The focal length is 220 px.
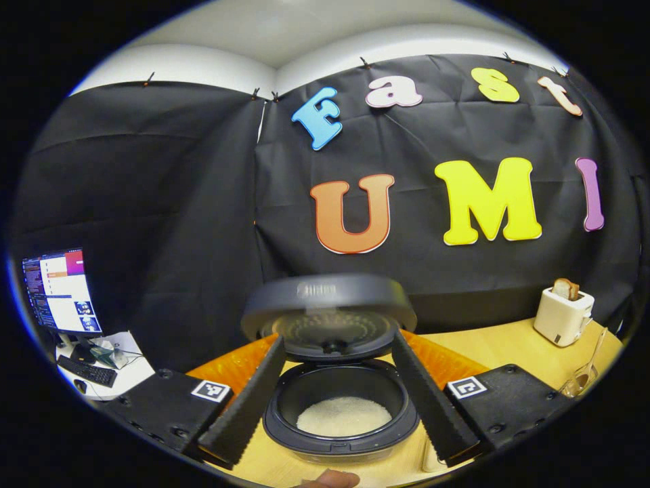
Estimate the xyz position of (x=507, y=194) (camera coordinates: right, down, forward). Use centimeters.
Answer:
(52.4, -16.8, 43.8)

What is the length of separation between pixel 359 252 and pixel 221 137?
2.702 ft

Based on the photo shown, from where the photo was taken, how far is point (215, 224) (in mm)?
779

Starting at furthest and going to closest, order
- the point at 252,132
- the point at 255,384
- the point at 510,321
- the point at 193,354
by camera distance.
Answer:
the point at 252,132
the point at 193,354
the point at 510,321
the point at 255,384

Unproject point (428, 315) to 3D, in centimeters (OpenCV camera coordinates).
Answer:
(33.4, 26.5, 60.3)

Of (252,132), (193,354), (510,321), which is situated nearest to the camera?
(510,321)

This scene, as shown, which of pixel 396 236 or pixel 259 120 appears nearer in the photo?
pixel 396 236

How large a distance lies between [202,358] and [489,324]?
1107 millimetres

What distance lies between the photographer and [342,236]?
72.8 cm

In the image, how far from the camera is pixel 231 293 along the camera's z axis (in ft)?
2.62

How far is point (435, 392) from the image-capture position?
0.06 m

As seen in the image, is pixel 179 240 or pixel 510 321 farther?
pixel 179 240

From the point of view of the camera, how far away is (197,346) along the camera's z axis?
668mm

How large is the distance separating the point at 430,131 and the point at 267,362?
0.77 meters

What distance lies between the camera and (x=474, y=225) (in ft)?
1.69

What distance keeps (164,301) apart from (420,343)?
85.1cm

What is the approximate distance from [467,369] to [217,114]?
1155 mm

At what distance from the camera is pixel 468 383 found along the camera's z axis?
0.06 metres

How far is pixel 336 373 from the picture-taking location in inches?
11.73

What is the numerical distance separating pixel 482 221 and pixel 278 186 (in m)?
0.77

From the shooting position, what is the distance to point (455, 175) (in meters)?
0.53

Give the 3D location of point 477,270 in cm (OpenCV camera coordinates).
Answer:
(45.0, 8.8, 51.8)

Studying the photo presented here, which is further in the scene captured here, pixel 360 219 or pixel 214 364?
pixel 360 219
